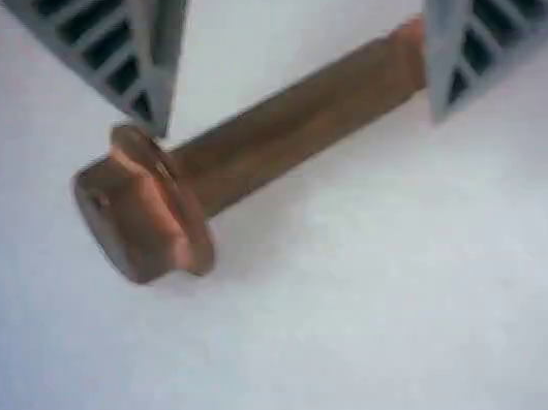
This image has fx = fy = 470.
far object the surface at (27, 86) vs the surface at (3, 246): surface at (3, 246)
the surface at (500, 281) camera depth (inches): 7
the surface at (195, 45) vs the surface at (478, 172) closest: surface at (195, 45)
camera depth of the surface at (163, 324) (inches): 7
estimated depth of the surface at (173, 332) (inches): 7
